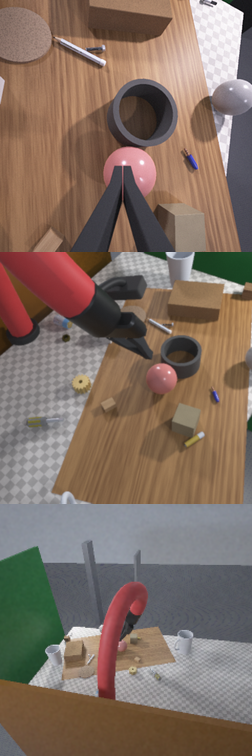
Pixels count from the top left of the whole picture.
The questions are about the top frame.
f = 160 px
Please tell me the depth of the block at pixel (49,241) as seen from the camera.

18.0 cm

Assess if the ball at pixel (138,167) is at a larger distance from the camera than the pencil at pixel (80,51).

no

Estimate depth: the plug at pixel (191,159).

25.8 cm

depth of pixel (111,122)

20.9 cm

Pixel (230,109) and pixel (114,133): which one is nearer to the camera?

pixel (114,133)

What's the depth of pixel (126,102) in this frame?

25.0 cm

